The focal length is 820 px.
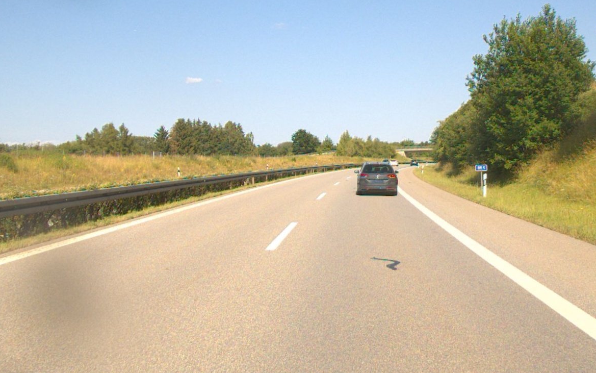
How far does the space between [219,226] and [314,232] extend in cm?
248

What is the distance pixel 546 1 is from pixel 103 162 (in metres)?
46.8

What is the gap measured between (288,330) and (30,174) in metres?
56.5

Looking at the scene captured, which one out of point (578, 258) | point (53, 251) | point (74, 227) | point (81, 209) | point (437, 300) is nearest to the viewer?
point (437, 300)

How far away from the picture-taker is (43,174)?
205ft

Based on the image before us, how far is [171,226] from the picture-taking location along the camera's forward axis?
60.8ft

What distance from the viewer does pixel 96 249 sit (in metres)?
13.8

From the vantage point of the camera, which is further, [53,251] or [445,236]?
[445,236]

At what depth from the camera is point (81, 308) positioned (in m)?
8.52

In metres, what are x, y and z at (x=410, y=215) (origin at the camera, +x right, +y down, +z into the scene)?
(3.01, 0.75, 22.01)

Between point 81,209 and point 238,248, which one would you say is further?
point 81,209

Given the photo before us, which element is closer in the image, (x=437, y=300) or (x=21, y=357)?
(x=21, y=357)

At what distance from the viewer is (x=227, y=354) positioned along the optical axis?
651 cm

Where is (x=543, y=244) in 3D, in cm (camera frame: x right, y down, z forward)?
(446, 101, 1473)

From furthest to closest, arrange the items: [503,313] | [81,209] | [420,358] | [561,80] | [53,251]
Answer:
[561,80], [81,209], [53,251], [503,313], [420,358]

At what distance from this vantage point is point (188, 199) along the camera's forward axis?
28.7m

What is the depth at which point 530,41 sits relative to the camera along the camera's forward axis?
44.8 metres

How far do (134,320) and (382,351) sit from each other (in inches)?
101

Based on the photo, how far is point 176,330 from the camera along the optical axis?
24.4 ft

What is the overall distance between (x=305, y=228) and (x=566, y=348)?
11.5m

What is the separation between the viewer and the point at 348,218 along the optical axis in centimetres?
2079

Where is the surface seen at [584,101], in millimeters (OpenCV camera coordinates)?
(16618, -4708, 46559)

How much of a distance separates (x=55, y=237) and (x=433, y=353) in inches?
425
